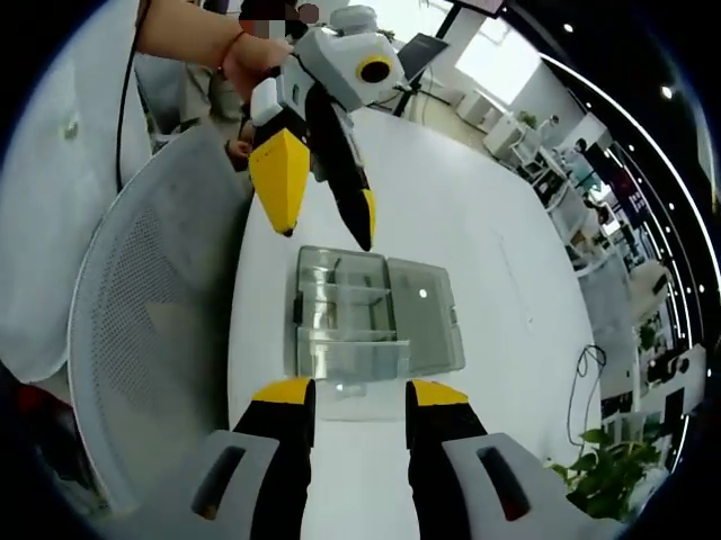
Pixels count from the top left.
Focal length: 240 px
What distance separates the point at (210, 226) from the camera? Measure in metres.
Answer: 0.264 m.
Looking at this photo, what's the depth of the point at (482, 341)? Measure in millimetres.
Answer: 374 mm.
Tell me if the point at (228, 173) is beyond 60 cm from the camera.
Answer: Nope.
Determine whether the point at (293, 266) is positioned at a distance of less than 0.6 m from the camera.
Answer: Yep.
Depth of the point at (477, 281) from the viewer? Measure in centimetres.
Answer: 43.6 cm.
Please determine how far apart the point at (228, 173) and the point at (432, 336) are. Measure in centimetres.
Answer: 37.1 cm.
